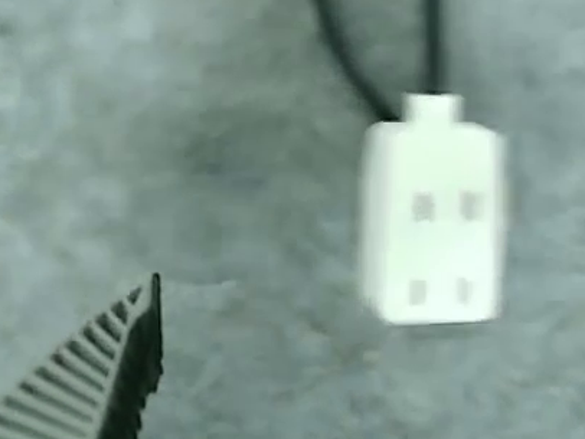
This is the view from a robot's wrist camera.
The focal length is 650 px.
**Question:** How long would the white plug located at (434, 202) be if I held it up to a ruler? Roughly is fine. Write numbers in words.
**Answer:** Six centimetres.

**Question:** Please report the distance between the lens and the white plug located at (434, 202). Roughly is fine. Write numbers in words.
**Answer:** Sixteen centimetres.

